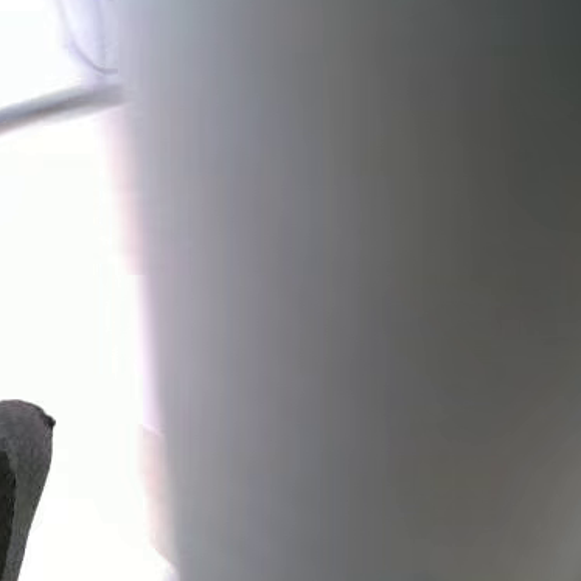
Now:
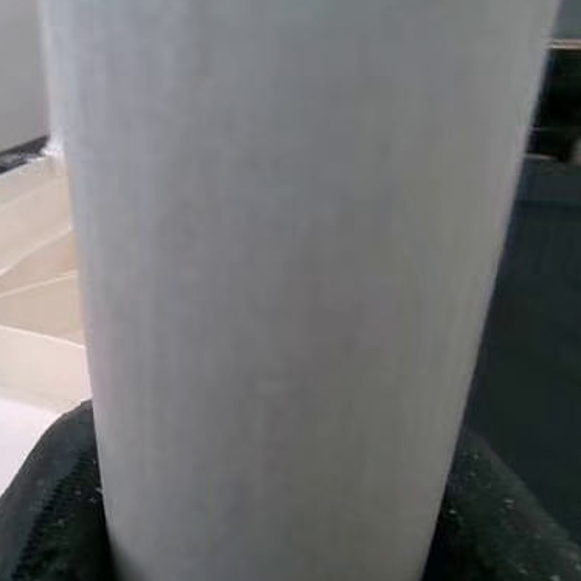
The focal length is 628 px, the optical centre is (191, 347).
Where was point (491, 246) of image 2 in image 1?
out of view
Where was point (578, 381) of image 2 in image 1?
out of view
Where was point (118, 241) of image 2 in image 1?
moved
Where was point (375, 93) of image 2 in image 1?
out of view
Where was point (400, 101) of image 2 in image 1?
out of view
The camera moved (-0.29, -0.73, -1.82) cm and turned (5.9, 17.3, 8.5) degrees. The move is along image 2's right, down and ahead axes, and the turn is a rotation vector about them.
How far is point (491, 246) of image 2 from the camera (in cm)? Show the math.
Match in image 1: out of view, so can't triangulate
Depth by eye: about 5.5 cm
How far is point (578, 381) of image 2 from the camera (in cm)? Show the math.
Match in image 1: out of view, so can't triangulate
Depth by eye: about 29.9 cm
